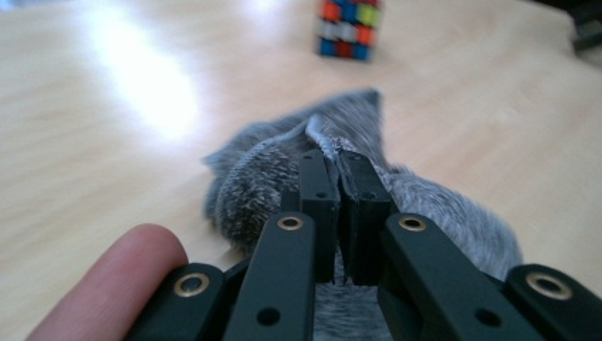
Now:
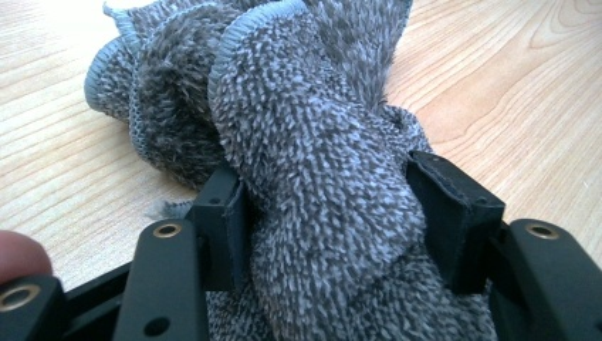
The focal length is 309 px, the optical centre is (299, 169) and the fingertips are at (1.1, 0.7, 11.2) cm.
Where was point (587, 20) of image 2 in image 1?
[534, 106]
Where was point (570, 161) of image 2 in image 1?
[524, 211]
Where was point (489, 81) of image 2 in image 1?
[459, 156]
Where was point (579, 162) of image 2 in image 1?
[531, 212]
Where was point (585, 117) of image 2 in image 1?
[535, 179]
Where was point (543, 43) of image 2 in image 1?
[499, 125]
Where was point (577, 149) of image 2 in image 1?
[529, 203]
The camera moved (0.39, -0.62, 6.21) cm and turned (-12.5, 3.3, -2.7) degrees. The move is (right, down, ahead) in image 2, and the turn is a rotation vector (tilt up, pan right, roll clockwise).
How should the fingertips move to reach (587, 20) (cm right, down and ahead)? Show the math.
Same point in image 1: (534, 106)
Lens distortion: small
With the camera's turn undone = (534, 106) rotated by (12.5, -3.3, 2.7) degrees = (526, 47)
Shift in x = 526 − 587 = -61 px
Pixels from centre = 526 − 299 = 227 px
Depth = (focal length × move right − pixels from centre × move ahead) / shift = (309 × 0.39 − 227 × 6.21) / (-61) = (120.51 − 1409.67) / (-61) = -1289.16 / (-61) = 21.1 cm
Right of the camera ≈ 19.8 cm
Down from the camera ≈ -10.3 cm
Offset = (right, down, depth) − fingertips = (19.8, -10.3, 21.1) − (1.1, 0.7, 11.2) = (18.7, -11.0, 9.9) cm
Between the fingers? no
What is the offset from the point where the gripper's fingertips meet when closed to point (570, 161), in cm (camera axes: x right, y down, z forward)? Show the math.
Same point in image 1: (524, 211)
Lens distortion: small
With the camera's turn undone = (524, 211) rotated by (12.5, -3.3, 2.7) degrees = (495, 153)
Shift in x = 495 − 570 = -75 px
Pixels from centre = 495 − 299 = 196 px
Depth = (focal length × move right − pixels from centre × move ahead) / shift = (309 × 0.39 − 196 × 6.21) / (-75) = (120.51 − 1217.16) / (-75) = -1096.65 / (-75) = 14.6 cm
Right of the camera ≈ 13.0 cm
Down from the camera ≈ -0.4 cm
Offset = (right, down, depth) − fingertips = (13.0, -0.4, 14.6) − (1.1, 0.7, 11.2) = (11.9, -1.1, 3.4) cm
Between the fingers? no
